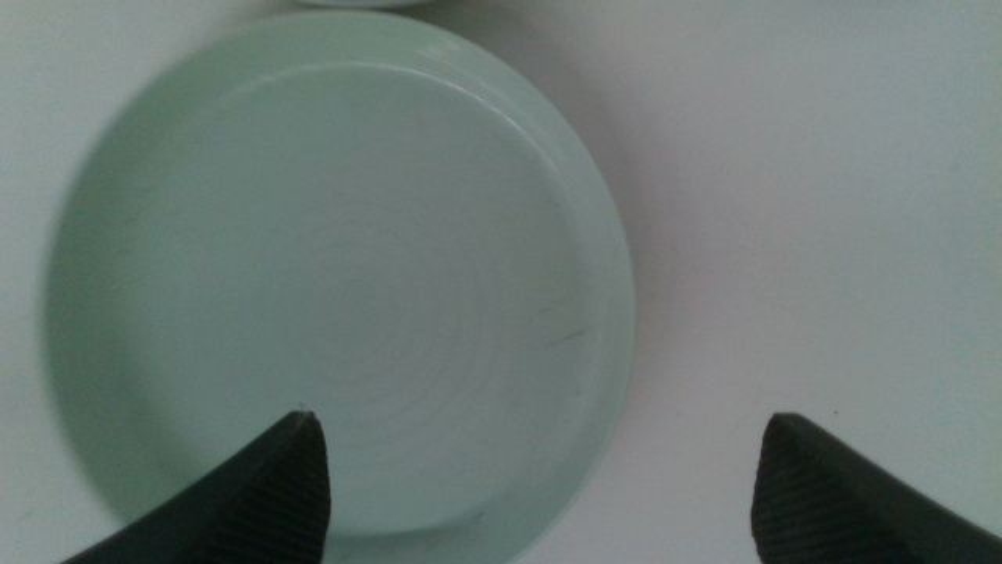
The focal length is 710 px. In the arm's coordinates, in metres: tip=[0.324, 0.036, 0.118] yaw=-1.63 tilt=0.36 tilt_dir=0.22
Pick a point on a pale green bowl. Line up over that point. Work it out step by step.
Pale green bowl: at (338, 282)
Going straight down, the gripper lands at: (557, 376)
Error right in the picture: about -0.073 m
Error up in the picture: about 0.030 m
Picture right, in the arm's axes = (cos(yaw), sin(yaw)) = (cos(-1.63), sin(-1.63)) = (-0.059, -0.998)
Picture up, in the arm's axes = (-sin(yaw), cos(yaw)) = (0.998, -0.059)
Move = error right * picture right + error up * picture up = -0.073 * (-0.059, -0.998) + 0.030 * (0.998, -0.059) = (0.034, 0.071) m
Target = tip + move = (0.324, 0.036) + (0.034, 0.071) = (0.358, 0.107) m
Distance to move = sqrt(0.034^2 + 0.071^2) = 0.079 m
Already lined up (within 0.02 m)? 0.079 >= 0.02, so no
